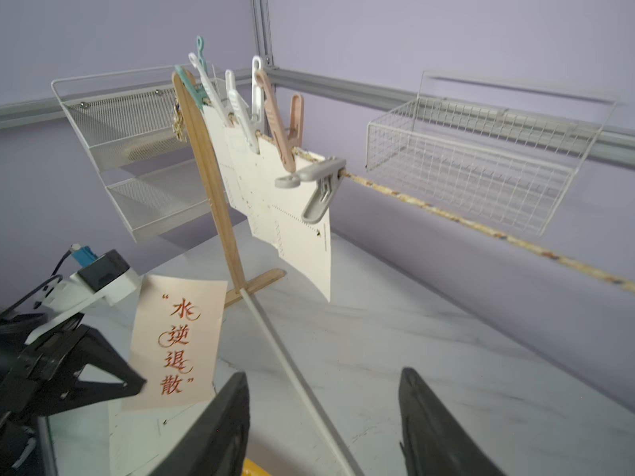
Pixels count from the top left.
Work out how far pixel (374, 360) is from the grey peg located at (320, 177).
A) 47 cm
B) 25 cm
A)

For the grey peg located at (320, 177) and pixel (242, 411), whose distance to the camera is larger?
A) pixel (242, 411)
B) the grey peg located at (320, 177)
B)

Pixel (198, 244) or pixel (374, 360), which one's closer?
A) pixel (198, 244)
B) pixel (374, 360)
B)

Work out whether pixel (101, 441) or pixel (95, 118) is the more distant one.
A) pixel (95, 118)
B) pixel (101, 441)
A)

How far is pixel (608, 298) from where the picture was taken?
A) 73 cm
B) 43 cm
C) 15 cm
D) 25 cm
B)

